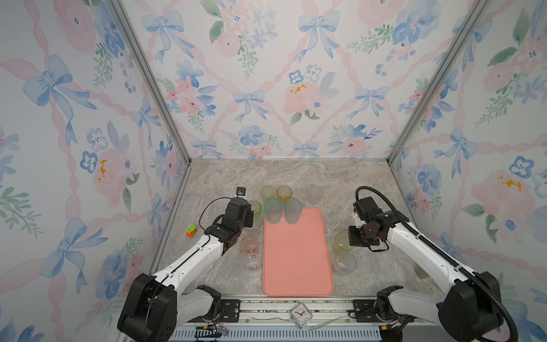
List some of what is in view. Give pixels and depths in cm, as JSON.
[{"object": "clear pinkish cup", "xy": [345, 263], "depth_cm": 85.4}, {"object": "pink tinted glass", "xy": [249, 245], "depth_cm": 90.7}, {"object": "clear textured cup", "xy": [316, 191], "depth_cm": 100.9}, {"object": "small clear glass", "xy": [252, 261], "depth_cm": 86.9}, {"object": "pink rectangular tray", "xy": [295, 262], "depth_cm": 86.0}, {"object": "amber yellow cup", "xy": [287, 191], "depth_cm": 103.7}]
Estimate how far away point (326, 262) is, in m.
0.866
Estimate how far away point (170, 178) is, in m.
1.113
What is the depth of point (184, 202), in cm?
106.0
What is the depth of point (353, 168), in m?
1.219
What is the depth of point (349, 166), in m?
1.228
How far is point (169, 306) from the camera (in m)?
0.401
